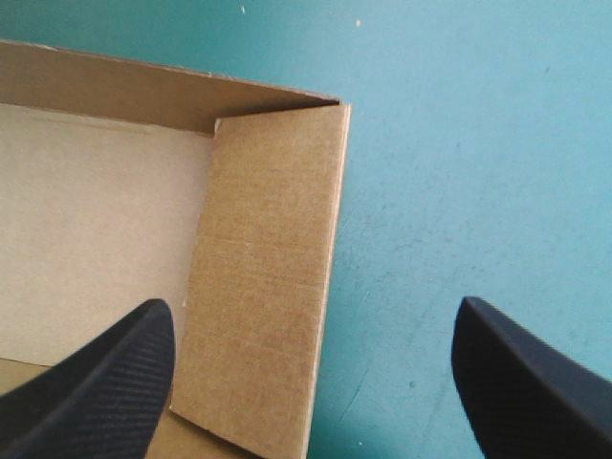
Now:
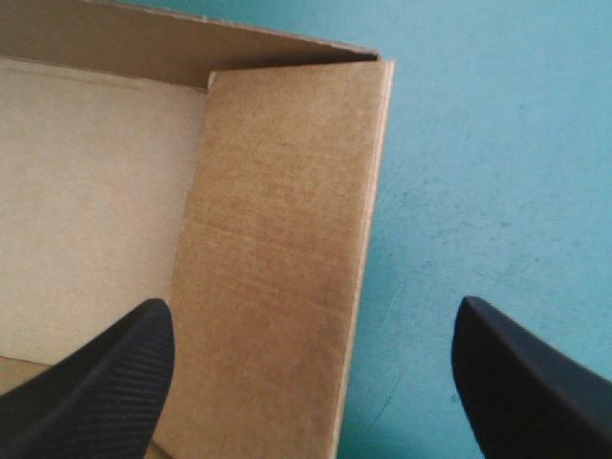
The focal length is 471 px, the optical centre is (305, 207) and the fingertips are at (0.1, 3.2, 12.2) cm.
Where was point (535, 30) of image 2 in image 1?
[468, 83]
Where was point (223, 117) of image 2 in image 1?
[227, 153]
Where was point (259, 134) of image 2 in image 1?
[255, 164]
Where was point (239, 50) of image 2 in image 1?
[236, 99]
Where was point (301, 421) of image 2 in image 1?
[290, 370]
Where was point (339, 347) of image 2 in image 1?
[316, 312]
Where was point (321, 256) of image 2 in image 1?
[302, 249]
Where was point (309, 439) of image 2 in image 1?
[296, 380]
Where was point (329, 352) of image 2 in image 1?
[308, 316]
